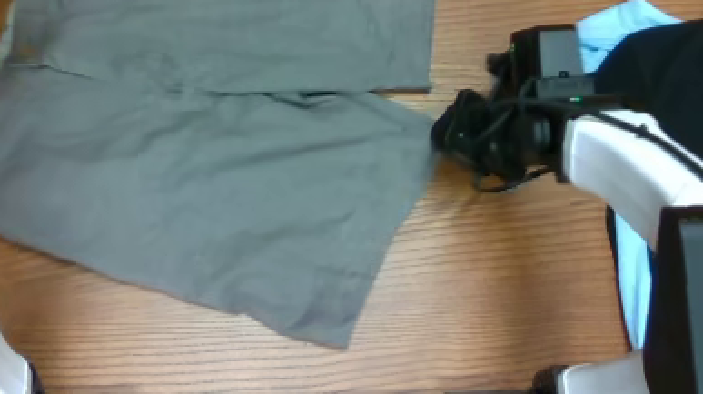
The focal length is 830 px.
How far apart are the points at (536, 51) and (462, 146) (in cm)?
13.1
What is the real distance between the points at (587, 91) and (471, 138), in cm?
13.4
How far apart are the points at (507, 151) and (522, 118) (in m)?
0.088
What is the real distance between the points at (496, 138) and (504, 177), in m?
0.068
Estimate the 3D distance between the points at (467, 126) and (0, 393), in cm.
49.4
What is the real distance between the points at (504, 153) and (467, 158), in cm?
4.6
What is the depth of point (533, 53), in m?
0.751
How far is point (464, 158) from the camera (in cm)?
82.9
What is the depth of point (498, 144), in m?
0.790
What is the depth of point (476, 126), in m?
0.824
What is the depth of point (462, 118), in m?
0.829
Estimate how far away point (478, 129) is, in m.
0.819
